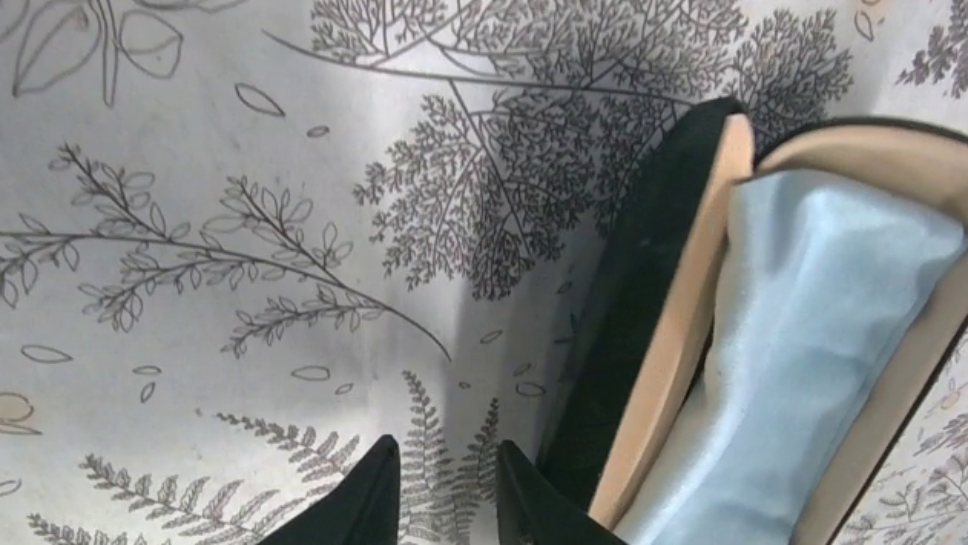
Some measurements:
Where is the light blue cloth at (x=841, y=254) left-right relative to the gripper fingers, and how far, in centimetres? My estimate is 8.5 centimetres to the right.
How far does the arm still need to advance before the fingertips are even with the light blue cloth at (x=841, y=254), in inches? Around 1.1 inches forward.
